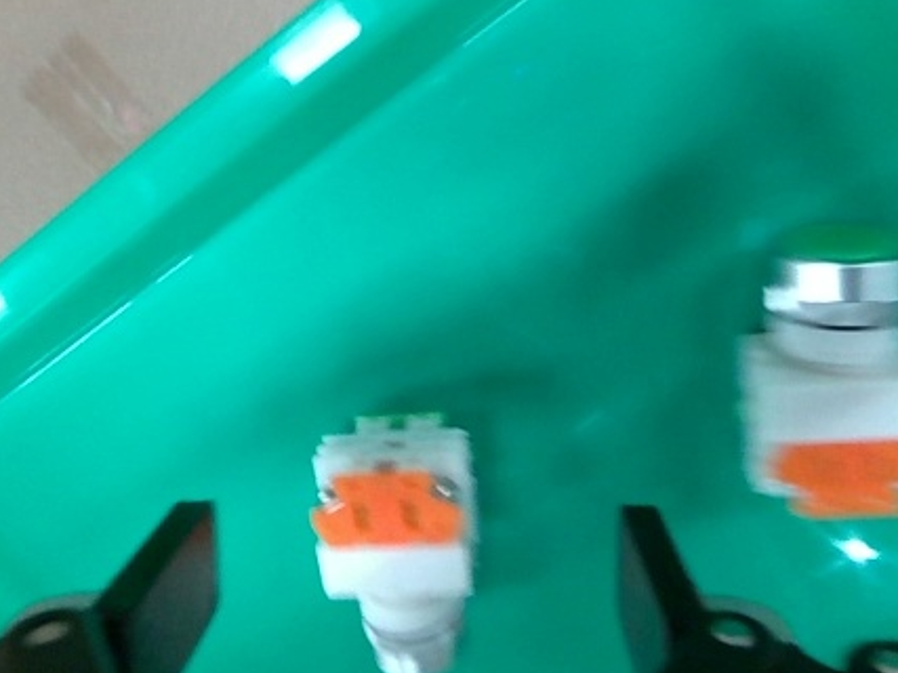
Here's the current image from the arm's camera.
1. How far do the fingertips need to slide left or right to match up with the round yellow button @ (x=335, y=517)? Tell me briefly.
I can't spot any round yellow button.
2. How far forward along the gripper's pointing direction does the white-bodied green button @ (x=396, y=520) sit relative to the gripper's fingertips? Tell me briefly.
23 millimetres from the fingertips.
